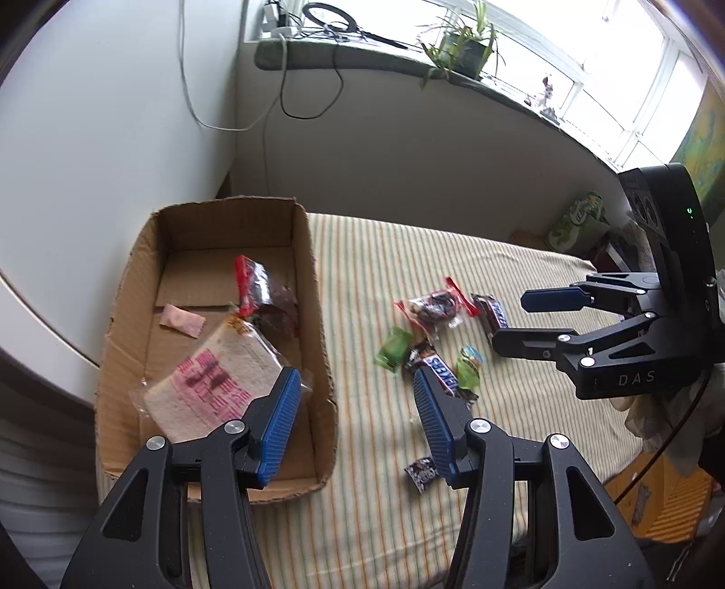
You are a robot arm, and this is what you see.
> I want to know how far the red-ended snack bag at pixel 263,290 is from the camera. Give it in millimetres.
About 196 mm
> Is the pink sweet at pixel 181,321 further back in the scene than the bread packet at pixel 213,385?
Yes
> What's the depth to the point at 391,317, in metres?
About 0.278 m
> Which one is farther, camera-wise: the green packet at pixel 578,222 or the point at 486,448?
The green packet at pixel 578,222
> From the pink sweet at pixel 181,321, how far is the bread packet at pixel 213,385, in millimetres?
About 97 mm
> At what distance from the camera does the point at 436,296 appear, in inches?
About 10.7 in
